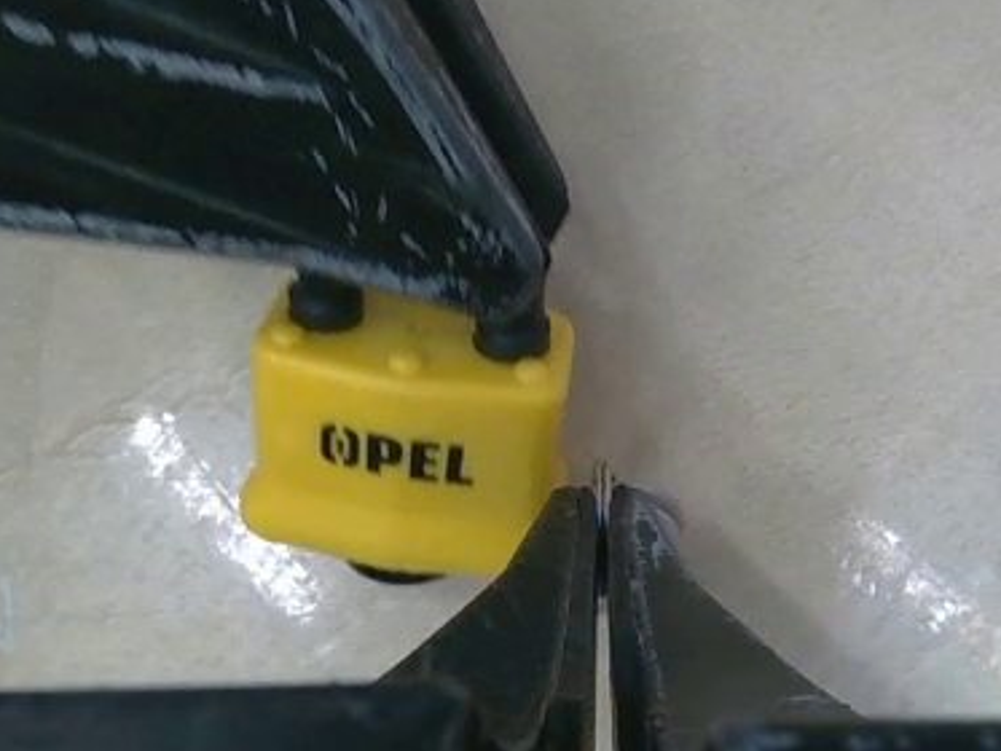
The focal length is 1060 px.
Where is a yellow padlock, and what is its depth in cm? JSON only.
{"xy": [411, 451], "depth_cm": 14.8}
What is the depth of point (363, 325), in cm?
14.8
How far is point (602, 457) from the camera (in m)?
0.181
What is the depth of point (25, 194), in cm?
11.5
